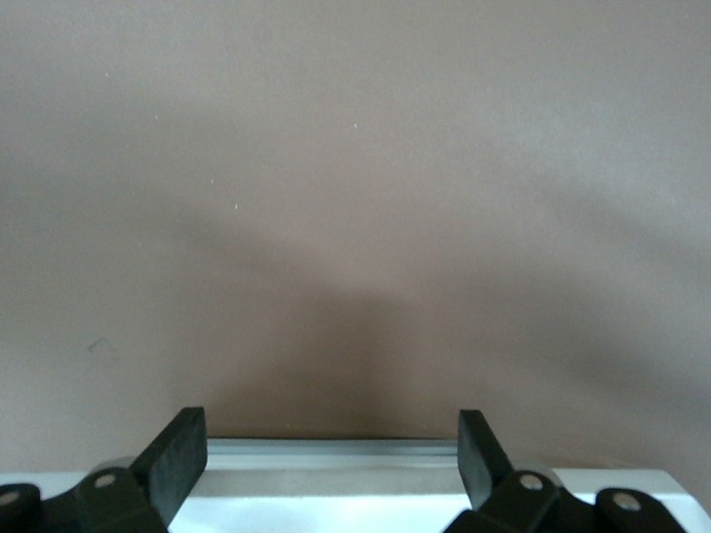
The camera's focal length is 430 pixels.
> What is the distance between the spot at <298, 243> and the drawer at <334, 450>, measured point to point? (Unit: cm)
18.8
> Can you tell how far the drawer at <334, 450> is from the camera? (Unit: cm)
38.3
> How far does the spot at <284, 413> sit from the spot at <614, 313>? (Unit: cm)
30.1
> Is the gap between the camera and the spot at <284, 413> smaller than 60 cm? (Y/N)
Y.
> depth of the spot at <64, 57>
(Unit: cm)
30.3
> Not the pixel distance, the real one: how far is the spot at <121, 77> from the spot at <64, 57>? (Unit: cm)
4.0
